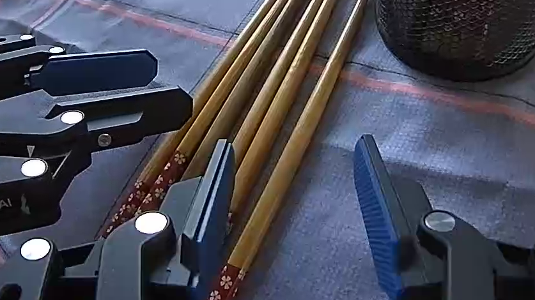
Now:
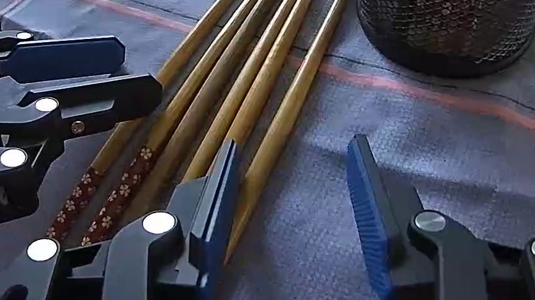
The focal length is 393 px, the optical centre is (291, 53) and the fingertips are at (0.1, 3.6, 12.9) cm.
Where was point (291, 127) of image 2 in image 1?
[313, 131]
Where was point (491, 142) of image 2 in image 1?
[502, 141]
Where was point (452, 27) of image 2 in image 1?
[464, 34]
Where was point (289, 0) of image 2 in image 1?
[311, 10]
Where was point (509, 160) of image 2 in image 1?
[520, 159]
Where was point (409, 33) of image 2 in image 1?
[423, 40]
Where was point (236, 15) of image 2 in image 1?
[261, 26]
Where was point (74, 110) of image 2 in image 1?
[101, 123]
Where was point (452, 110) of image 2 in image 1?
[466, 112]
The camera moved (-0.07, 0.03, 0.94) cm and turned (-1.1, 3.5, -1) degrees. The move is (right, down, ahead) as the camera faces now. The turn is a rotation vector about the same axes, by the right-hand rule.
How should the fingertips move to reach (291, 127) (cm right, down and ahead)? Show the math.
Same point in image 1: (313, 131)
Lens distortion: small
With the camera's turn undone = (313, 131) rotated by (1.1, -3.5, 1) degrees = (288, 123)
Disparity in y = 123 − 127 = -4 px, too small to triangulate
Depth by eye ≈ 13.8 cm
Right of the camera = (x − centre x) × depth ÷ focal length = (291 − 291) × 13.8 ÷ 393 = 0.0 cm
Down from the camera = (y − centre y) × depth ÷ focal length = (127 − 53) × 13.8 ÷ 393 = 2.6 cm
Offset = (right, down, depth) − fingertips = (0.0, 2.6, 13.8) − (0.1, 3.6, 12.9) = (-0.1, -1.0, 0.9) cm
Between the fingers? maybe
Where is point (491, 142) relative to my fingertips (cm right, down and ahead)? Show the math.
Same point in image 1: (502, 141)
Lens distortion: too large to triangulate
Depth by eye ≈ 11.8 cm
Right of the camera ≈ 6.8 cm
Down from the camera ≈ 3.0 cm
Offset = (right, down, depth) − fingertips = (6.8, 3.0, 11.8) − (0.1, 3.6, 12.9) = (6.7, -0.6, -1.1) cm
Between the fingers? no
